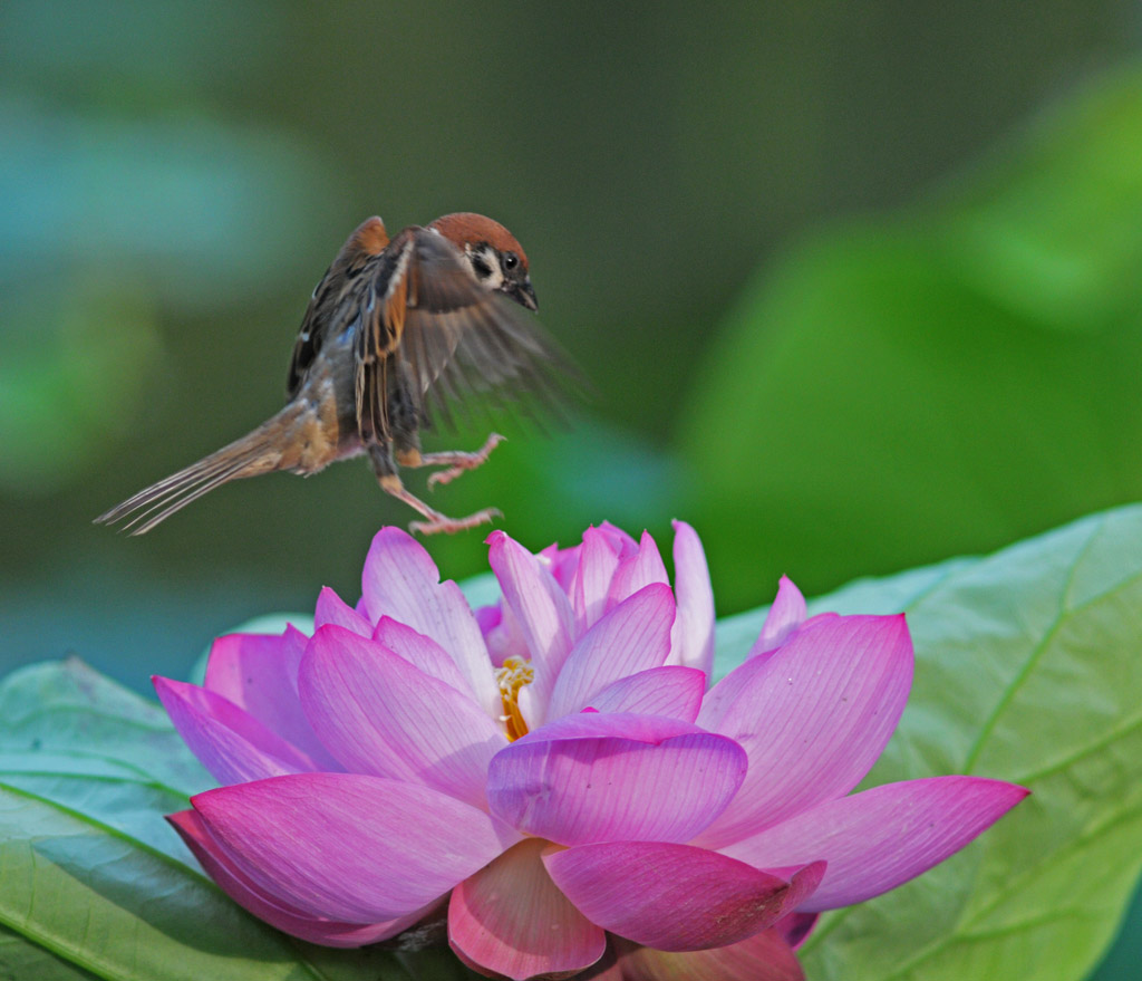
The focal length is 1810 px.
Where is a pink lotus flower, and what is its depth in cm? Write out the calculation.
Position in the image: (560, 769)
Endpoints: (183, 736), (1018, 790)
Apparent span = √((1018 − 183)² + (790 − 736)²) = 837 px
Actual span ≈ 20.8 cm
Depth = focal length × actual span / apparent span = 1810 × 20.8 / 837 = 45.0 cm
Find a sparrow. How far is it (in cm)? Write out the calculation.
Position in the image: (393, 367)
Endpoints: (133, 531), (526, 271)
Apparent span = √((526 − 133)² + (531 − 271)²) = 471 px
Actual span ≈ 13.7 cm
Depth = focal length × actual span / apparent span = 1810 × 13.7 / 471 = 52.6 cm
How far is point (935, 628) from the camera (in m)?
0.604
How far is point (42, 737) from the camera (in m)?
0.589
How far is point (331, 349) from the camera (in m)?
0.555
